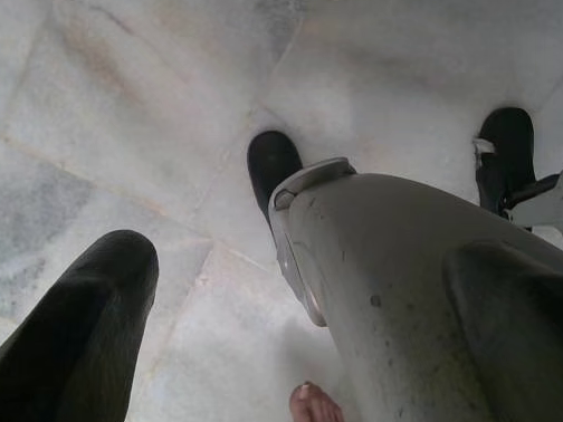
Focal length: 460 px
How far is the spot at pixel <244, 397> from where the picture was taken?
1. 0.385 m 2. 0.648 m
2
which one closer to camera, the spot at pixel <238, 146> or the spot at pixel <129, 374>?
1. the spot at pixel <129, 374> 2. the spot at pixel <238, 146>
1
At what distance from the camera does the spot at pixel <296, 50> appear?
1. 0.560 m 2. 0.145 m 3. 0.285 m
1
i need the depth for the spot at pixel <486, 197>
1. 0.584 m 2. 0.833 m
1
